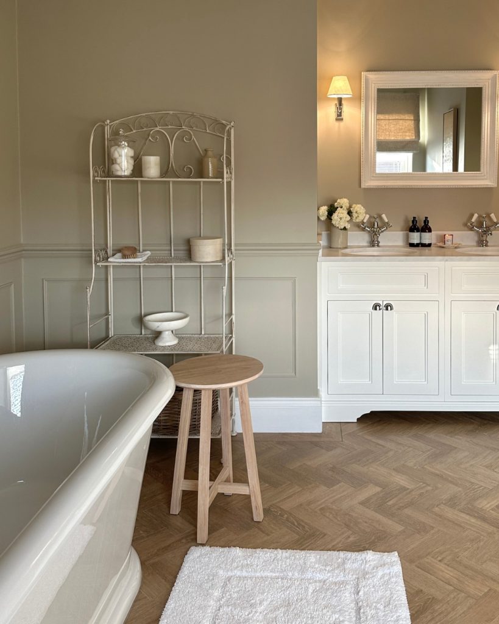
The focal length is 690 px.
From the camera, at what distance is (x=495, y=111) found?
4098 mm

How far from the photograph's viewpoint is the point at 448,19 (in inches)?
159

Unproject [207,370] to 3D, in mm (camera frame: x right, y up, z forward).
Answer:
(-167, -233, 2750)

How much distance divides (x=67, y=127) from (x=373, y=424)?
2.25 metres

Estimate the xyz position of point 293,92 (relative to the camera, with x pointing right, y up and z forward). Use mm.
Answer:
(218, 1088, 3449)

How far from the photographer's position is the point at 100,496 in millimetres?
1658

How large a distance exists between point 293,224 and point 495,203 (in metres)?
1.45

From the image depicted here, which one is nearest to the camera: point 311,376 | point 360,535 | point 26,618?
point 26,618

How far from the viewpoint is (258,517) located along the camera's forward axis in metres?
2.70

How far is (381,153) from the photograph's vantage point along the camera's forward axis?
4.20 metres

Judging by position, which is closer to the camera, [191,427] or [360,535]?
[360,535]

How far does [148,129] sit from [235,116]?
1.43 ft

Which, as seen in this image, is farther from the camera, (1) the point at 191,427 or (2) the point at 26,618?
(1) the point at 191,427

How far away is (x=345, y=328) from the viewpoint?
12.3ft

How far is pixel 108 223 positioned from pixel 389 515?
6.29ft

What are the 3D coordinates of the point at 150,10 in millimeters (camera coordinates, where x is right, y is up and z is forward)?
(-487, 1477, 3402)

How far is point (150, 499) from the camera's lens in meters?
2.91

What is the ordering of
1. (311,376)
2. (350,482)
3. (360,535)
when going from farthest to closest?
(311,376), (350,482), (360,535)

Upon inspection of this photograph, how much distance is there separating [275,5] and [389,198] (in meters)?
1.38

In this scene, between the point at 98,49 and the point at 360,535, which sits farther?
the point at 98,49

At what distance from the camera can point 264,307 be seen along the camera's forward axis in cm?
362

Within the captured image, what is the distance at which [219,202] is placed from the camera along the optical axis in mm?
3537

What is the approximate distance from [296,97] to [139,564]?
2297 mm
